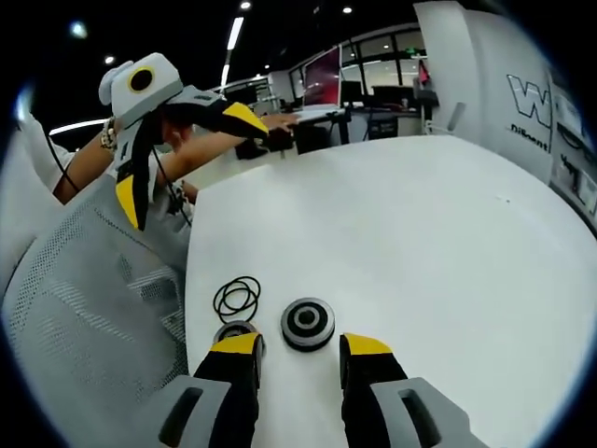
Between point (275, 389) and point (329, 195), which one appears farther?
point (329, 195)

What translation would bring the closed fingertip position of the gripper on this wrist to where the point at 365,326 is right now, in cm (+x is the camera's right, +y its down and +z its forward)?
(4.9, 1.1, 2.0)

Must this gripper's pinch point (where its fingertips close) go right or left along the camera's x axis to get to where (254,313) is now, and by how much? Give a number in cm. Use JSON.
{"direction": "left", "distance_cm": 4.8}

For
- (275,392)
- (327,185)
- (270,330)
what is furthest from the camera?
(327,185)

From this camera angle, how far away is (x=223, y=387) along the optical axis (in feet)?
0.170

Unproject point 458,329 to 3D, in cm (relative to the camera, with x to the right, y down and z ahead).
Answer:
(13.7, 8.0, 11.6)

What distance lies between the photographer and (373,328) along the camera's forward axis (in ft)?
0.468

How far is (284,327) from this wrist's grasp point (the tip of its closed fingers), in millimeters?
23

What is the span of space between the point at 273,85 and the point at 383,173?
17.177 feet

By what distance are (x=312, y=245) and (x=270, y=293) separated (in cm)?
7.9

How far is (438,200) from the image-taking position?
269 mm

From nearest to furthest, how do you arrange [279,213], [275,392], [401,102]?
[275,392] < [279,213] < [401,102]

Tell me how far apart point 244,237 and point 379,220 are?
0.608 feet

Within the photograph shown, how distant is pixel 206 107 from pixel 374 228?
0.233 m

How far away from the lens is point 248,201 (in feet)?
1.165

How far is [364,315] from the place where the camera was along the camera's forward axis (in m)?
0.154

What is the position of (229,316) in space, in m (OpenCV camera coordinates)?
(-0.069, 0.077, 0.172)

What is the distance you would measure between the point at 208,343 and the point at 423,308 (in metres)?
0.199

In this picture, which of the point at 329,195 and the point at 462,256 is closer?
the point at 462,256

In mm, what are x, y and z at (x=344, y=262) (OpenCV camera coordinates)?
(46, 27, 204)

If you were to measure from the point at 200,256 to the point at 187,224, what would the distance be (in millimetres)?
511

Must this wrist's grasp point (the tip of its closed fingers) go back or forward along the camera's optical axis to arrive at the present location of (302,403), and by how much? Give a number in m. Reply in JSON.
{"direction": "back", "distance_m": 0.022}

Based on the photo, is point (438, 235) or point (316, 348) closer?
point (316, 348)

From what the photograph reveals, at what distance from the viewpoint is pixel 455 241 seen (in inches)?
7.64

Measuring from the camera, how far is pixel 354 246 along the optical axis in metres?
0.219

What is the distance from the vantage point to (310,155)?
1.740 ft

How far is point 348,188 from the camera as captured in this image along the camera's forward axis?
0.334 meters
